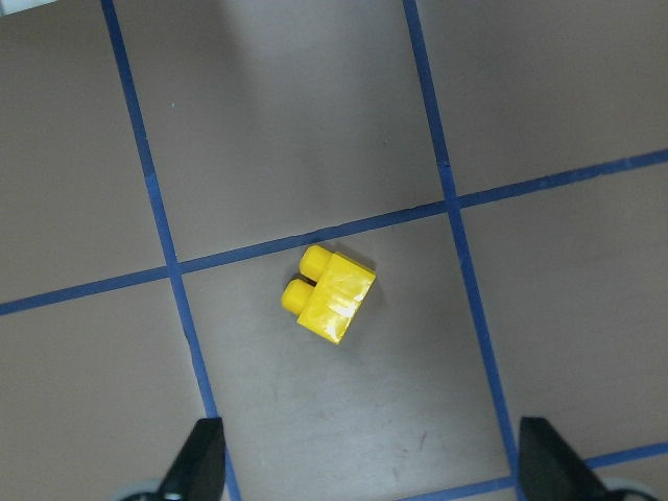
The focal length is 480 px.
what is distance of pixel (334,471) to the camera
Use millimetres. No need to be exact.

415

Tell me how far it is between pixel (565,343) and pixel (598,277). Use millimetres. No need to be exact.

61

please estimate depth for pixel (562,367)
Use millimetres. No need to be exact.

399

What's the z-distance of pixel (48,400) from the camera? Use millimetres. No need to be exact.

425

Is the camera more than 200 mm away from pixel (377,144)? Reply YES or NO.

YES

